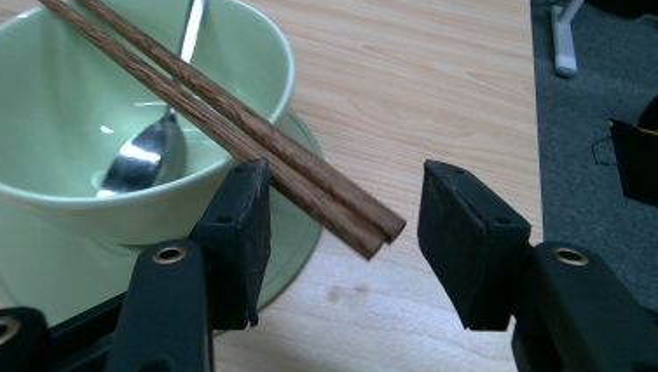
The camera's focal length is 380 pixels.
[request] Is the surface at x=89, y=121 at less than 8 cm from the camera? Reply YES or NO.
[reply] NO
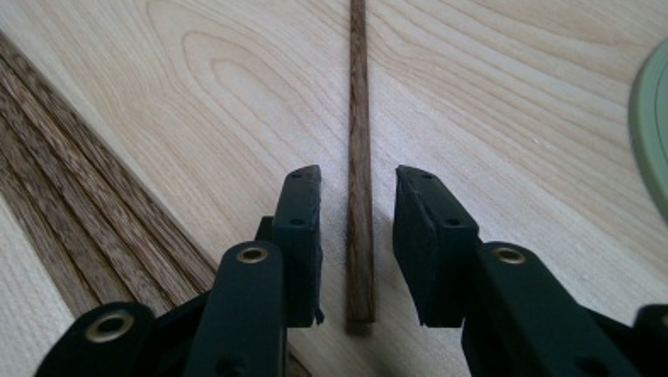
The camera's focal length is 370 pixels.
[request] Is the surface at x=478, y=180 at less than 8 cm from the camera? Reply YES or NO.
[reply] NO
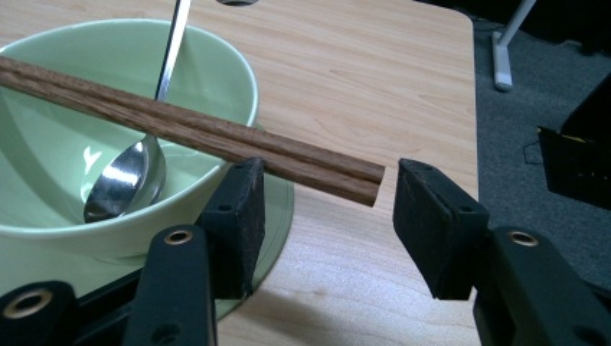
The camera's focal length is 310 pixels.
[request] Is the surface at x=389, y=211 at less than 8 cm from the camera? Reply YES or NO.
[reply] NO
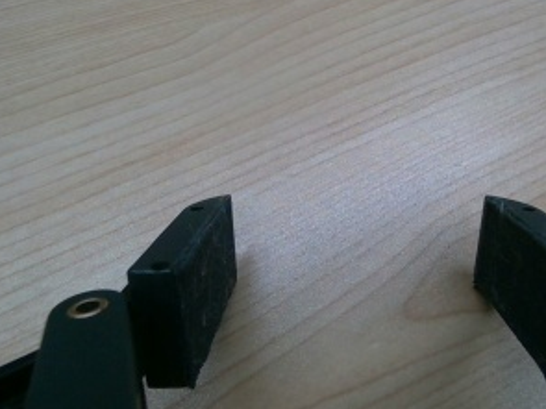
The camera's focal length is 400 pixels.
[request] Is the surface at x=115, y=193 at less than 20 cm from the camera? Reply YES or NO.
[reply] YES
